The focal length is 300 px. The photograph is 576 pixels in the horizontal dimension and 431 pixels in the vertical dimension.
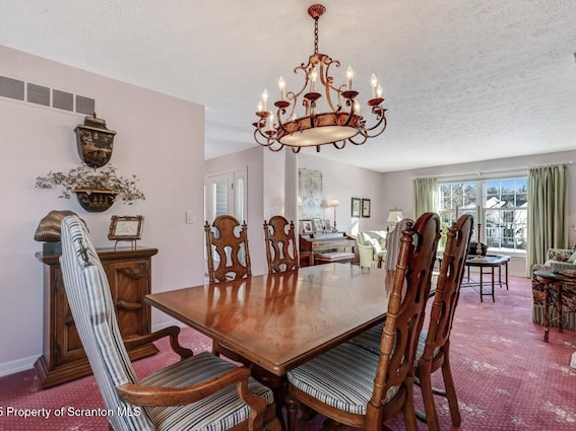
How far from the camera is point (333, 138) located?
6.83 feet

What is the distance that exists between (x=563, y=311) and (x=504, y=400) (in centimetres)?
187

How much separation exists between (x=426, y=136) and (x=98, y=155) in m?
4.21

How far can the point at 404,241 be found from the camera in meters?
0.98

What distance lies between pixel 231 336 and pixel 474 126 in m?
4.27

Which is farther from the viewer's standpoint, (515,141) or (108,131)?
(515,141)

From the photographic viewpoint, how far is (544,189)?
556 cm

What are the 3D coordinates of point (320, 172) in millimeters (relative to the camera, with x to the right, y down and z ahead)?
(666, -869, 6111)

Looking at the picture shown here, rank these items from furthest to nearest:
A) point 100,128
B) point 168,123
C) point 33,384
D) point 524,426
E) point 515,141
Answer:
point 515,141, point 168,123, point 100,128, point 33,384, point 524,426

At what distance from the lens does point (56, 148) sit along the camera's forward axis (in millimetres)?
2419

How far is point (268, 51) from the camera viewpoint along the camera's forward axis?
7.32 feet

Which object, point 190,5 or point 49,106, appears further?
point 49,106

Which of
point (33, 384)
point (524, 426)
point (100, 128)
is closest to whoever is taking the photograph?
point (524, 426)

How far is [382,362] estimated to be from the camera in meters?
1.05

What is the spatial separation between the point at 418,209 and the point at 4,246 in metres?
7.16

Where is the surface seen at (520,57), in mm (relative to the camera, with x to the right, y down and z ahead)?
(1797, -1223, 2304)

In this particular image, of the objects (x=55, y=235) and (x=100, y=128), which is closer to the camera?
(x=55, y=235)

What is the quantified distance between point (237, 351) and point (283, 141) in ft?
4.95

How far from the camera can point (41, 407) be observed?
184cm

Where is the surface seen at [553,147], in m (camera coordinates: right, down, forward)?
(4.60, -1.18, 5.16)

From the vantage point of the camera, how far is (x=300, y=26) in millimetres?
1932

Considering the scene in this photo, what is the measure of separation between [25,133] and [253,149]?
123 inches

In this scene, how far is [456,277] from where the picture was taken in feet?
4.85
